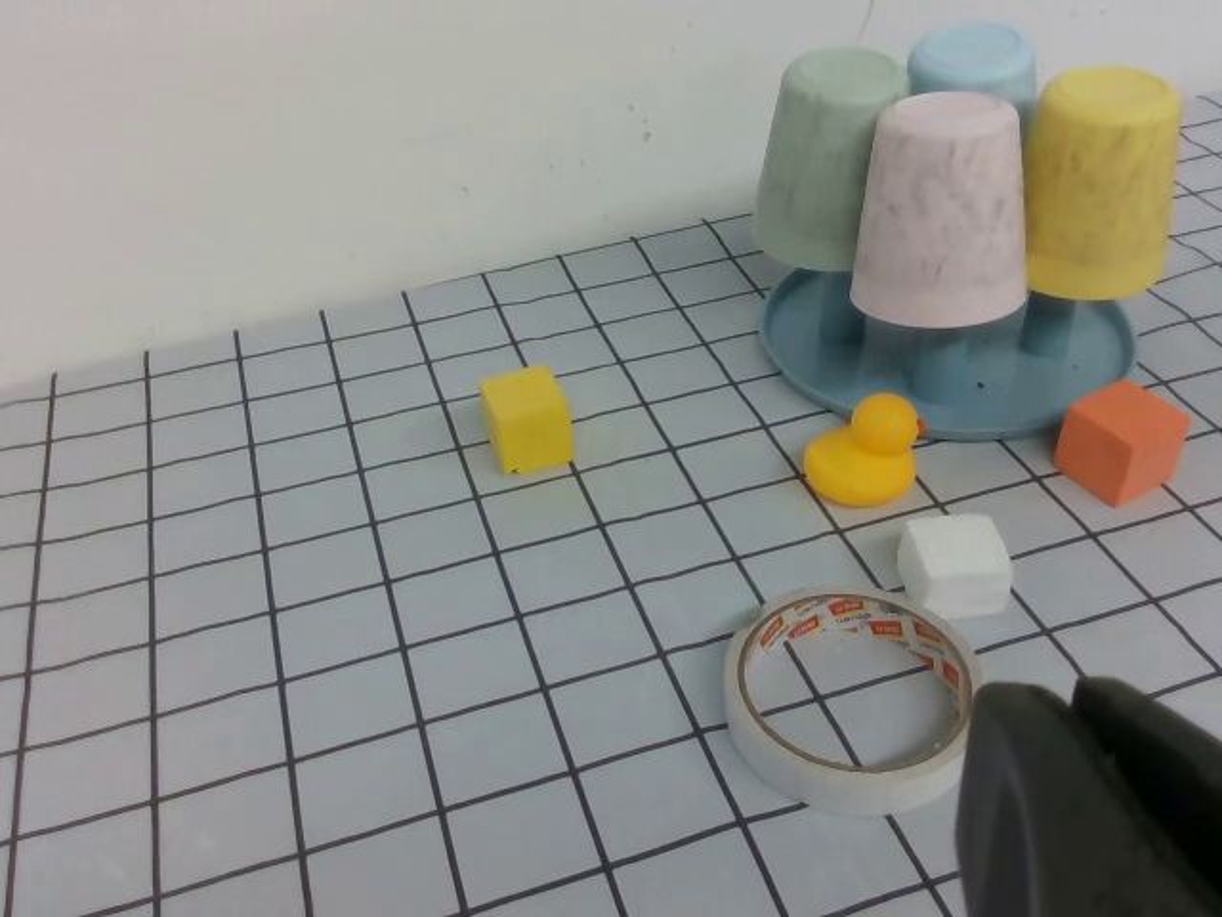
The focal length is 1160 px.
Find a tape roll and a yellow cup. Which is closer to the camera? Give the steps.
Tape roll: pixel (808, 778), depth ~ 39.5 cm
Yellow cup: pixel (1104, 134), depth ~ 49.6 cm
Depths: 39.5 < 49.6
Answer: tape roll
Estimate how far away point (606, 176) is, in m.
0.703
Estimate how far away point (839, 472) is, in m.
0.512
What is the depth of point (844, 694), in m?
0.437
